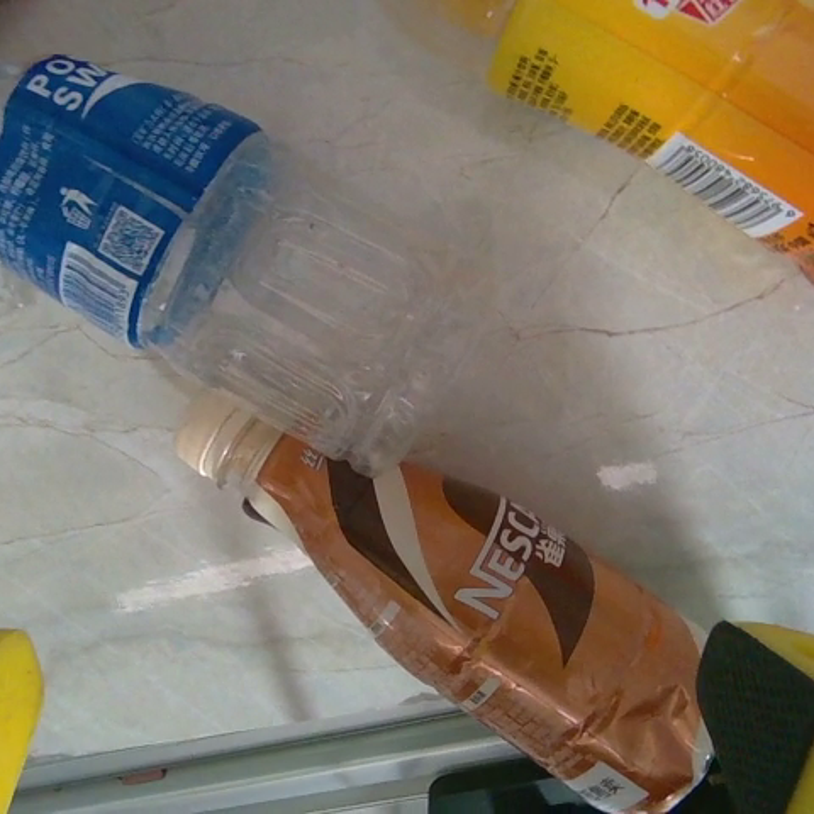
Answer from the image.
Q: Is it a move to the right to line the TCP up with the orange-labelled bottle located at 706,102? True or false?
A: True.
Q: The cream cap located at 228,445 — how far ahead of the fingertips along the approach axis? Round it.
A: 4 inches.
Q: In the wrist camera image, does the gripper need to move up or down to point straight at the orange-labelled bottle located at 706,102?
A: Up.
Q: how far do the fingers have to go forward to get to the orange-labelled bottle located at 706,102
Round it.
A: 3 inches.
